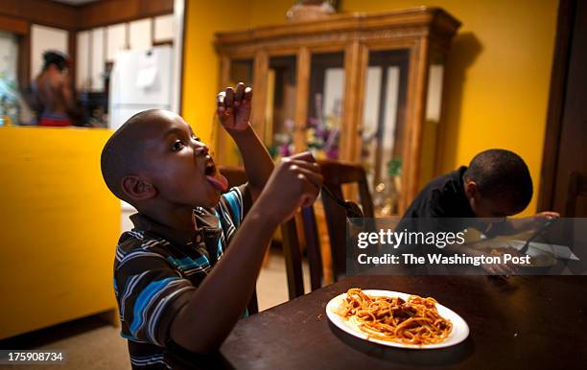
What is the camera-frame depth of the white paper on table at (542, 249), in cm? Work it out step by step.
Edge pixels: (512, 246), (574, 254)
Real span across the line of sight ≈ 17.7 cm
Apparent span = sqrt((574 - 512)^2 + (254 - 246)^2) = 63 px
Focal length ≈ 450 px
Depth = focal length * real span / apparent span = 450 * 17.7 / 63 = 126.4 cm
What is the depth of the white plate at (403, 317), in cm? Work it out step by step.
Edge pixels: (325, 308), (469, 331)
Real span across the line of sight ≈ 21.9 cm
Apparent span = sqrt((469 - 325)^2 + (331 - 308)^2) = 146 px
Depth = focal length * real span / apparent span = 450 * 21.9 / 146 = 67.5 cm
